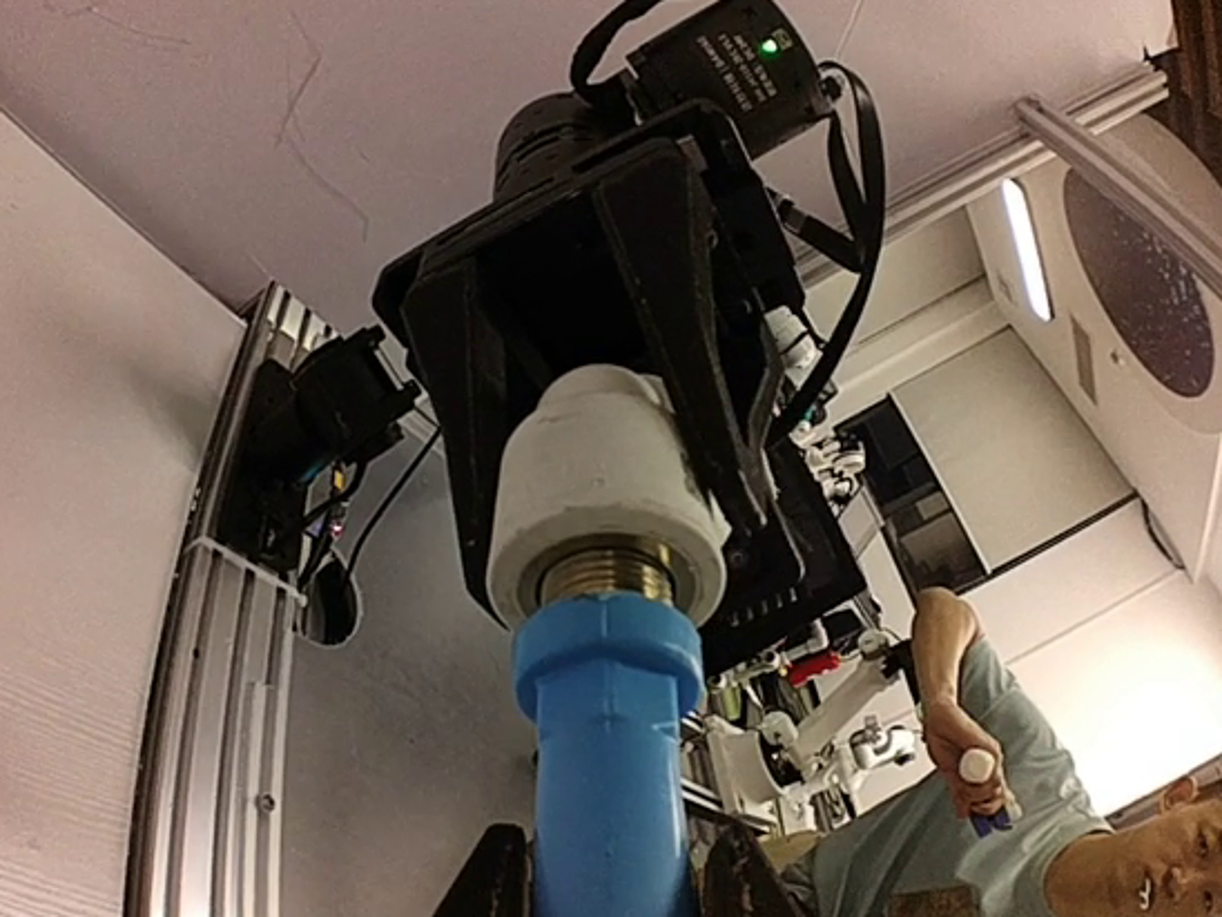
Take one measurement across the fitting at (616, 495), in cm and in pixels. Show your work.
True size ≈ 3.2 cm
Edges: (497, 497), (702, 494)
Apparent size = √((702 - 497)² + (497 - 494)²) = 205 px
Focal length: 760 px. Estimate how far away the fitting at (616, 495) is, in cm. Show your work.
Distance = focal length · true size / apparent size = 760 · 3.2 / 205 = 11.9 cm
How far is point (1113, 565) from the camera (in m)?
4.111
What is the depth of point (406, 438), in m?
0.781
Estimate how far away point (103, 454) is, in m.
0.433
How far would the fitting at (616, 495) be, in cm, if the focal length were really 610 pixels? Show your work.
Distance = focal length · true size / apparent size = 610 · 3.2 / 205 = 9.5 cm
